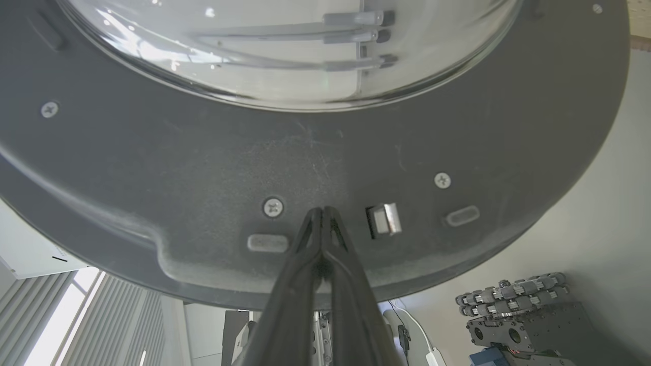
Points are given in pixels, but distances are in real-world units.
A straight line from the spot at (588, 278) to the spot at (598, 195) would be 14cm long.
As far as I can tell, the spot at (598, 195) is 39cm from the camera.
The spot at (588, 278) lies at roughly 40cm from the camera.
